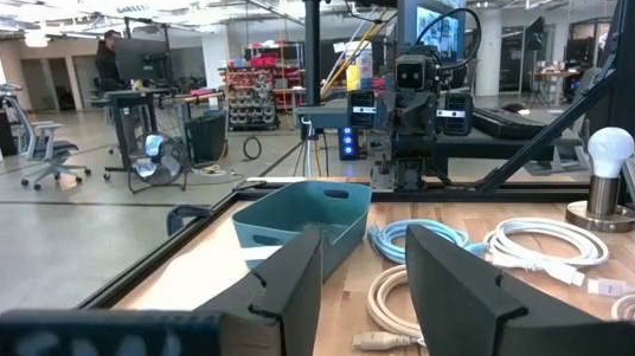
Ranking the point at x=18, y=31 and the point at x=300, y=353 by depth, the farther comes out as the point at x=18, y=31.
Of the point at x=442, y=240 and the point at x=225, y=181, the one in front from the camera's view is the point at x=442, y=240.
Relative to the camera, the point at x=536, y=58 is deeper than the point at x=456, y=181 by 2.93m.
The estimated distance from the point at x=536, y=58 to the point at x=120, y=211 is 3.88m.
The camera sees the point at x=120, y=211 at a depth of 2.91m.
The real-world distance between the point at x=225, y=181 and the point at x=456, y=181 is approximately 2.90m.
